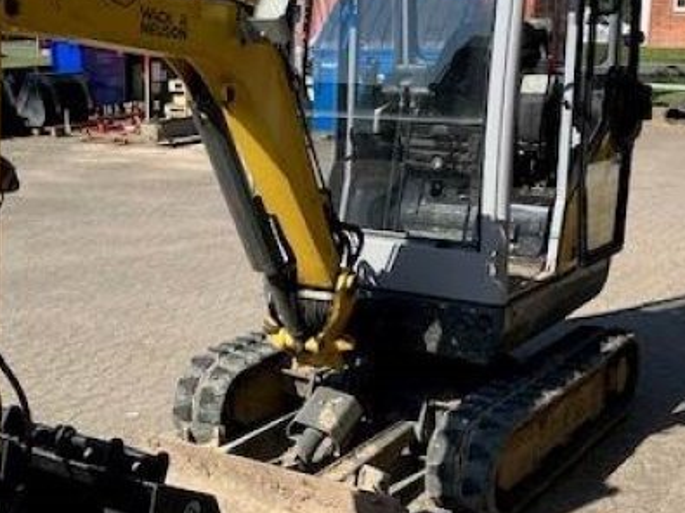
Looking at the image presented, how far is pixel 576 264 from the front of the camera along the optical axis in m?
5.92

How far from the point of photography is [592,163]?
584 centimetres

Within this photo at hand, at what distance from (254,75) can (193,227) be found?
25.0ft

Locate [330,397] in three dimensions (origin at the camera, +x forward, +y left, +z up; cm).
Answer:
(522, 6, -63)

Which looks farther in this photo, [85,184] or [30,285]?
[85,184]

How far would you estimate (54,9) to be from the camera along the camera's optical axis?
3.46m

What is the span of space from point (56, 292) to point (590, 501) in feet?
16.3

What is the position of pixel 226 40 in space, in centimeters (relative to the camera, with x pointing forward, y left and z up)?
(416, 41, 77)

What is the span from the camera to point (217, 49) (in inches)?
163

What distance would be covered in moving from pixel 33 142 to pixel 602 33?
47.2 ft

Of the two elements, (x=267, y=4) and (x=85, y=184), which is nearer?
(x=267, y=4)

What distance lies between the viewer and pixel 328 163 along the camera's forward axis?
18.2 ft

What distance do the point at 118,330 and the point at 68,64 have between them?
13.9m

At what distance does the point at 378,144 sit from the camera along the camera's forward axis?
5.45m

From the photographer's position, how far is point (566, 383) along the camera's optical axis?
5458 millimetres

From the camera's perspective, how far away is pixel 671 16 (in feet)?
157

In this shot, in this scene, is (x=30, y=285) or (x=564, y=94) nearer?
(x=564, y=94)

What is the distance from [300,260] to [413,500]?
3.88ft

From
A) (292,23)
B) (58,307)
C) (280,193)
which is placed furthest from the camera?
(58,307)

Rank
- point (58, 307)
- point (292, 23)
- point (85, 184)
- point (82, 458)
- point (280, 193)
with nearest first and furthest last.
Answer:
1. point (82, 458)
2. point (280, 193)
3. point (292, 23)
4. point (58, 307)
5. point (85, 184)

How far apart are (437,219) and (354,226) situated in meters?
0.37

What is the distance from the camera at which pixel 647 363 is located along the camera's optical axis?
7.53 meters

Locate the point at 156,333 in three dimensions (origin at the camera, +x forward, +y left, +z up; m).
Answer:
(7.84, 1.25, -0.52)
